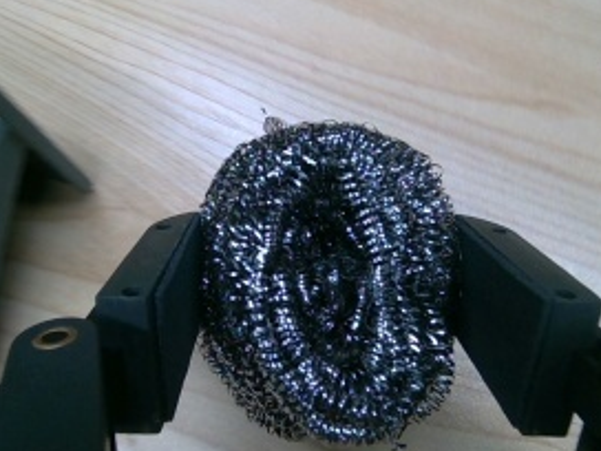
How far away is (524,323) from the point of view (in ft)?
0.25

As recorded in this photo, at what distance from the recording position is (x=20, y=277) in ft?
0.46

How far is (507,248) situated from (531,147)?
78mm

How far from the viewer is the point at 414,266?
0.09 metres

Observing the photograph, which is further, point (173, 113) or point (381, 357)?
point (173, 113)

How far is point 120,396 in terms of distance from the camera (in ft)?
0.23

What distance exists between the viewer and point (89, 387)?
0.06 metres

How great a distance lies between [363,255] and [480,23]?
11.8cm

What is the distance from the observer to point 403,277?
0.09 meters

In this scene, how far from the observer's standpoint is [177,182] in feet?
0.49

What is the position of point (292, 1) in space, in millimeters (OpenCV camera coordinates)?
(-3, -79, 170)

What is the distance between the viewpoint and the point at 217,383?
0.13m

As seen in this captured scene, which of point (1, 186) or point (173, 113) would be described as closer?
point (1, 186)

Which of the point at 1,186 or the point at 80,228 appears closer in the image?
the point at 1,186

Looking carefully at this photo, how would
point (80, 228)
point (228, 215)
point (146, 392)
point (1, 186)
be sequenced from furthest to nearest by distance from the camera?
point (80, 228) > point (1, 186) > point (228, 215) > point (146, 392)

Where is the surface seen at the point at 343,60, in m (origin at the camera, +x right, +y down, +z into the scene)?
(0.014, -0.055, 0.162)

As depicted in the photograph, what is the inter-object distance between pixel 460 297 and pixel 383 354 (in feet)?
0.07

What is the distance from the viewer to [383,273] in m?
0.09

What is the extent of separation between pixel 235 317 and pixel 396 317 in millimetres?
29

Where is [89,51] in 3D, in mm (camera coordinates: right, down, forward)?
(-74, -61, 166)

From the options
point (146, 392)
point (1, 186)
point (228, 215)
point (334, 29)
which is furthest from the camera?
point (334, 29)

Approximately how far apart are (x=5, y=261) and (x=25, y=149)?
43mm

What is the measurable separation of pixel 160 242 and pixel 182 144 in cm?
7.3
